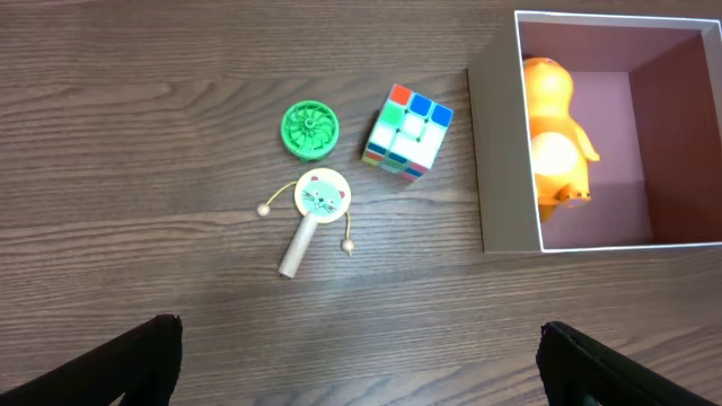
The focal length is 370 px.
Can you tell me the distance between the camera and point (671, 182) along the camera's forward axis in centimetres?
35.8

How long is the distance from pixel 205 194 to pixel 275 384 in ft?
0.58

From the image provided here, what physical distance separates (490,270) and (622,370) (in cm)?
29.6

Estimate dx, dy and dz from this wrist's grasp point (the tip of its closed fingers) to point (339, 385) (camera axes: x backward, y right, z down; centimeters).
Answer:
(-22.3, -2.0, 12.4)

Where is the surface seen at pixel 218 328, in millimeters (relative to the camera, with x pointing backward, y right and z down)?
(-311, -123, 106)

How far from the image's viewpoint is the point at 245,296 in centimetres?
31.8

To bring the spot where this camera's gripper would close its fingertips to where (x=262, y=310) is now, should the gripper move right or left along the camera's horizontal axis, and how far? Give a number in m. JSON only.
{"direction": "left", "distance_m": 0.086}

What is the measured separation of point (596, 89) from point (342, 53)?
27.8cm

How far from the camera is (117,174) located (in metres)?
0.32

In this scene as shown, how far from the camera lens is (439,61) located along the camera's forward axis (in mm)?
376

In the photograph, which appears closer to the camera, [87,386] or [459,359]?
[87,386]

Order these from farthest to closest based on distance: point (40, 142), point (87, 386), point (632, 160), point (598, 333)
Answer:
point (632, 160) → point (598, 333) → point (40, 142) → point (87, 386)

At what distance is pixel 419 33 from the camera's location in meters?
0.38

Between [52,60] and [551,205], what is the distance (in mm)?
464

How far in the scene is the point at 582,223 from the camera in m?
0.37

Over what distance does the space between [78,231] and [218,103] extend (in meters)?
0.16

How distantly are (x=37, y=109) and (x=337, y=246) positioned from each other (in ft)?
0.95

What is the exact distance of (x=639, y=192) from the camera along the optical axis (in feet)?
1.27

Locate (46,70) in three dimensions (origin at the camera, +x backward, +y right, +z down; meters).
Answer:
(-0.323, -0.281, -0.119)

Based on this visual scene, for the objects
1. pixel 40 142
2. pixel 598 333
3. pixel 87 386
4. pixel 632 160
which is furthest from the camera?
pixel 632 160

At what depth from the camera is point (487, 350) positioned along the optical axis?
340mm

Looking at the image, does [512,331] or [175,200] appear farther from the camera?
[512,331]

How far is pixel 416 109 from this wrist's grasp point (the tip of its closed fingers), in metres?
0.24

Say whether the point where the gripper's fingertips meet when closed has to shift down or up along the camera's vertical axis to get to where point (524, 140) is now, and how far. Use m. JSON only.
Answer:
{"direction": "up", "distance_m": 0.083}

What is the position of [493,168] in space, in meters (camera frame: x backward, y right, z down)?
(-0.329, 0.118, -0.032)

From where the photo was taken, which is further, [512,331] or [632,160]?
[632,160]

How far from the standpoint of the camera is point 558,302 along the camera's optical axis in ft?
1.17
